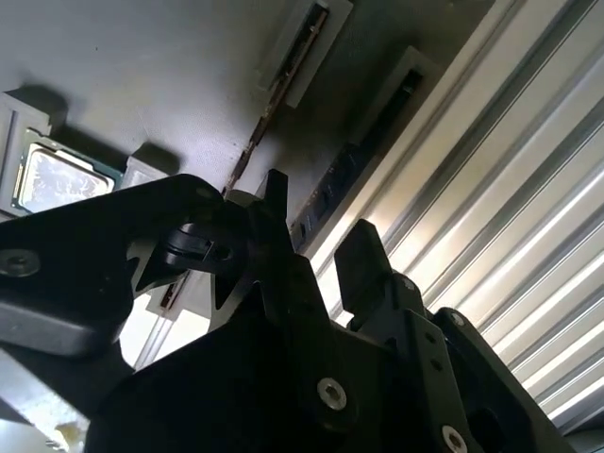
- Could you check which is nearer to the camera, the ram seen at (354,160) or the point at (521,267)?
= ram seen at (354,160)
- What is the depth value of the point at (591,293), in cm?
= 20.1
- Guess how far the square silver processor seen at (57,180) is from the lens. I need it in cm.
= 14.5
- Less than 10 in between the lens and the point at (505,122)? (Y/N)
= Y
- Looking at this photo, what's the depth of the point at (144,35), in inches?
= 5.2
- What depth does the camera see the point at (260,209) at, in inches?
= 4.6
